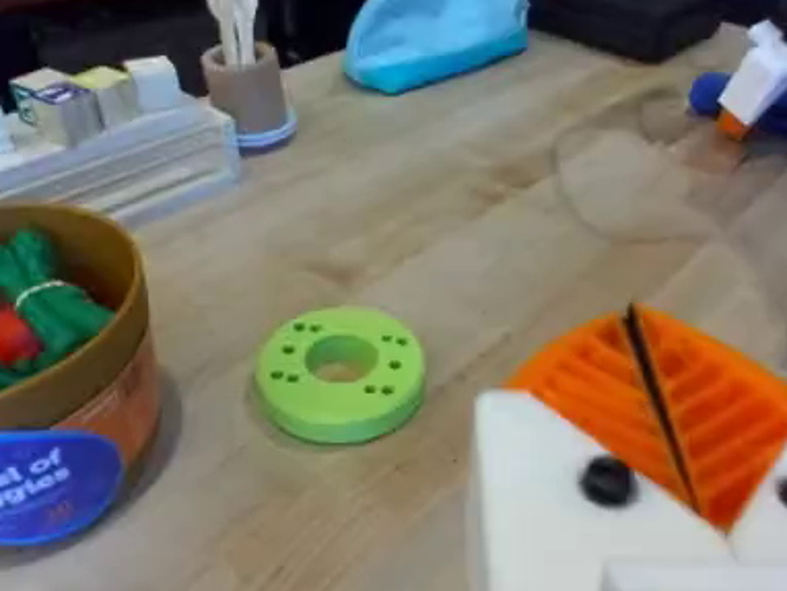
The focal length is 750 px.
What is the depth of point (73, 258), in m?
0.361
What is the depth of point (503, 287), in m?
0.480
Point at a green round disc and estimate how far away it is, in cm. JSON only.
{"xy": [343, 359], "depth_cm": 41.2}
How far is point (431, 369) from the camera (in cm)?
41.7
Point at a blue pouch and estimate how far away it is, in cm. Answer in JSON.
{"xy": [441, 19], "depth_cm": 72.5}
